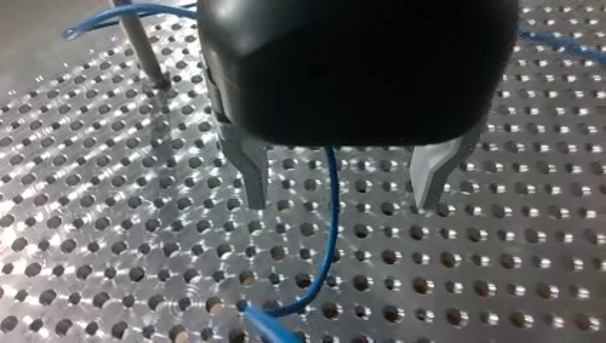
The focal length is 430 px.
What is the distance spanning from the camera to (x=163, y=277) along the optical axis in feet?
0.727

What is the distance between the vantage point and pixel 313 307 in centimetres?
20.6

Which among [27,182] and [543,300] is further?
[27,182]

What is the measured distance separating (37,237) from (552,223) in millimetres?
271

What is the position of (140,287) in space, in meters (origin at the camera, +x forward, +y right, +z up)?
(0.218, -0.083, -0.051)

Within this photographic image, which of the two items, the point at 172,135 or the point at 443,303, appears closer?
the point at 443,303

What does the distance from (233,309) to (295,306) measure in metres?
0.030

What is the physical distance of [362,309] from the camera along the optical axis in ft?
0.674

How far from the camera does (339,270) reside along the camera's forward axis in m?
0.215

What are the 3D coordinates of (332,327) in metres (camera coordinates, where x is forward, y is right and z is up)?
(0.200, 0.011, -0.066)

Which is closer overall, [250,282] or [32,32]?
[250,282]

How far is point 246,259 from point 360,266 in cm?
5.8

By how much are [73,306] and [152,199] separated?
66 mm

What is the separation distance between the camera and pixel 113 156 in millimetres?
266

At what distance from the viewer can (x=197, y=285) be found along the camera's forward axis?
0.216 meters

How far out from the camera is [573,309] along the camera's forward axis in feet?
0.644

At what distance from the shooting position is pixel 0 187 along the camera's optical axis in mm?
259
